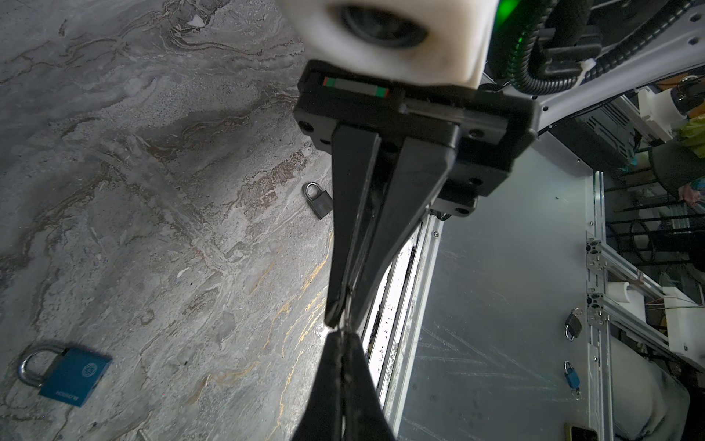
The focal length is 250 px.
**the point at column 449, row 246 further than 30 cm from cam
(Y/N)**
Y

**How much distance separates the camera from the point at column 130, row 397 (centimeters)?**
The distance between the lens and the point at column 130, row 397 is 24.4 cm.

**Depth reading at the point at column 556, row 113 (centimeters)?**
From where the picture was taken, the point at column 556, row 113 is about 29.2 cm away.

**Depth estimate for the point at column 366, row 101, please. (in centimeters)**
Looking through the camera, the point at column 366, row 101 is about 10.3 cm away.

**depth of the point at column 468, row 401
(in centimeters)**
The point at column 468, row 401 sits 38.1 cm from the camera.

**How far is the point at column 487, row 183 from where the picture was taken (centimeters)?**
The depth of the point at column 487, row 183 is 12.1 cm.

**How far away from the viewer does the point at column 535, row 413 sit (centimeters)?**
Along the camera's viewing axis, the point at column 535, row 413 is 42.5 cm out.

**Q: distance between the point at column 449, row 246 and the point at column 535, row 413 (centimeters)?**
Taking depth into account, the point at column 449, row 246 and the point at column 535, row 413 are 30.3 cm apart.

